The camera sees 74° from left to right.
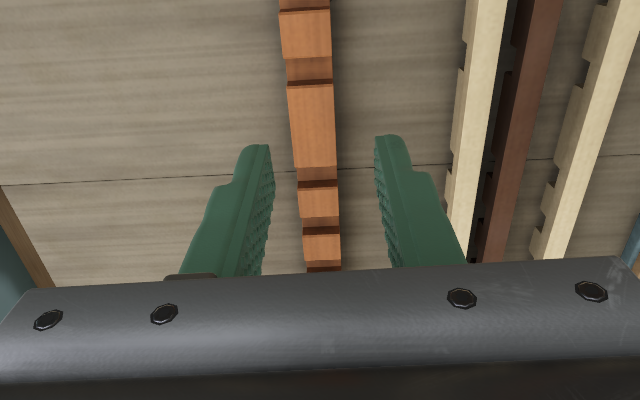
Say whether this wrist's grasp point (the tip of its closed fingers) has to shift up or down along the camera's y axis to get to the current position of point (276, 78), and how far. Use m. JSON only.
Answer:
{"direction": "up", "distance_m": 0.047}

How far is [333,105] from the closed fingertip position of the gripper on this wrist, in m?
0.049

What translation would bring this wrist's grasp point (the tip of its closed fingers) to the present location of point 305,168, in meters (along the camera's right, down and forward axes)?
(-0.009, -0.003, 0.067)

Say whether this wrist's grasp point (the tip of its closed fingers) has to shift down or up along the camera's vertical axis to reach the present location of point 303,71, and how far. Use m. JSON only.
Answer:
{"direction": "up", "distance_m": 0.047}

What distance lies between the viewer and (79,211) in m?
0.258

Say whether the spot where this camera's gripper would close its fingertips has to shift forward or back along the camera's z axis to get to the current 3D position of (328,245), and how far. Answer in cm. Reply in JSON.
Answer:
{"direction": "forward", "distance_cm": 8.5}

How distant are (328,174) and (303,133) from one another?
0.032 m

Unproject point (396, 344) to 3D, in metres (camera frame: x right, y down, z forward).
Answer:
(0.011, 0.022, 0.064)

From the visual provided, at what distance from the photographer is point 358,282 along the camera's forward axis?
7.5 centimetres

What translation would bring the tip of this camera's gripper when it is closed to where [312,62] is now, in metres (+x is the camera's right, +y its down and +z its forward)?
(-0.005, -0.050, 0.036)

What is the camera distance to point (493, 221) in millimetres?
238

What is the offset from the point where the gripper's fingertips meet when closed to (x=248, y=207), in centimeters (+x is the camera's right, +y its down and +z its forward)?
(-2.2, 1.7, -4.0)

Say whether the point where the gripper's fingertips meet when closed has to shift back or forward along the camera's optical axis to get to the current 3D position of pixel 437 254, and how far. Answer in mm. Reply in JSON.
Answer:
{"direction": "back", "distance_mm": 65}

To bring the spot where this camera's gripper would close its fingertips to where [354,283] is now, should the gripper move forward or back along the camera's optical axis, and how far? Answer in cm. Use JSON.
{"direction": "back", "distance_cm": 8.8}

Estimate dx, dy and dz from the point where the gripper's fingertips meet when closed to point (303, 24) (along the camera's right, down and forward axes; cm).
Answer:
(-0.8, -6.1, 1.8)

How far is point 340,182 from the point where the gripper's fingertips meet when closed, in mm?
83

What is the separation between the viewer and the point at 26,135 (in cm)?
23.0

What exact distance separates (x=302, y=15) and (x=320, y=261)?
14.6 centimetres

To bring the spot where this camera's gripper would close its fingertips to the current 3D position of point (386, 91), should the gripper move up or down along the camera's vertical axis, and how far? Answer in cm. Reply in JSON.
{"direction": "up", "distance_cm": 4.1}
